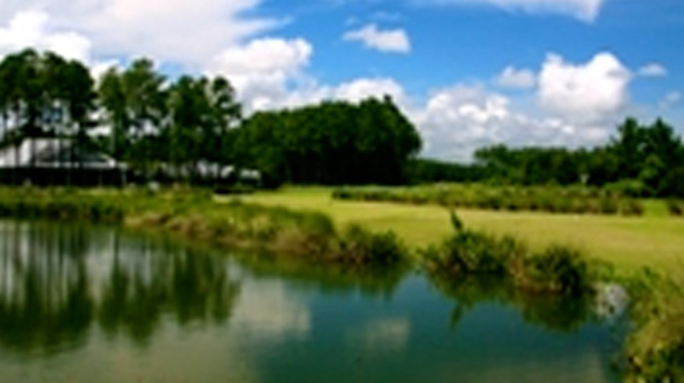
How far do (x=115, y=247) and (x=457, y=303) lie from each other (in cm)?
1600

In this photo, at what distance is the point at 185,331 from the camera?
588 inches

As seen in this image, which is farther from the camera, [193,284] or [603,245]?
[603,245]

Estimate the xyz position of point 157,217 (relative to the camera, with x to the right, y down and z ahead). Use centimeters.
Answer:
(-849, 119, 3813)

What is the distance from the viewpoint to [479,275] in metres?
22.1

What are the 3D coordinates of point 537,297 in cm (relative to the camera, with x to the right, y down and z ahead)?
(450, 244, 1895)

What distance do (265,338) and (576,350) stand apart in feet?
17.2

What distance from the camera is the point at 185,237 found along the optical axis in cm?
3370

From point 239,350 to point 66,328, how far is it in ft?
12.7

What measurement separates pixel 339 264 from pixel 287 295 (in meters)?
5.92

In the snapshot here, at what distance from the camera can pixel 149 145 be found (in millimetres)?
74361

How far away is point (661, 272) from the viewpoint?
1853cm

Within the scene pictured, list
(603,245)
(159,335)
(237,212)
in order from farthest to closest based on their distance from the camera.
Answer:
(237,212), (603,245), (159,335)

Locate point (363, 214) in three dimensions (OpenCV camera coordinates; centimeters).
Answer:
(102, 109, 3935)

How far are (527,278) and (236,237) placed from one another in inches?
560

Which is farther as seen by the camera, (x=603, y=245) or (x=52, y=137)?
(x=52, y=137)

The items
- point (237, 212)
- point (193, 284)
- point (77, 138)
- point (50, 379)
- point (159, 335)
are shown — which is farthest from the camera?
point (77, 138)

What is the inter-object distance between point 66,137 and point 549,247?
5938 cm

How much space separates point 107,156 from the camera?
76.0m

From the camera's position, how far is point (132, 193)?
51894mm

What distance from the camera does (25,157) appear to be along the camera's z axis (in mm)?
69556

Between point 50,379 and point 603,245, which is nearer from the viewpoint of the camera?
point 50,379

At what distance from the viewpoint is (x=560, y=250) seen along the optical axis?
1975 centimetres
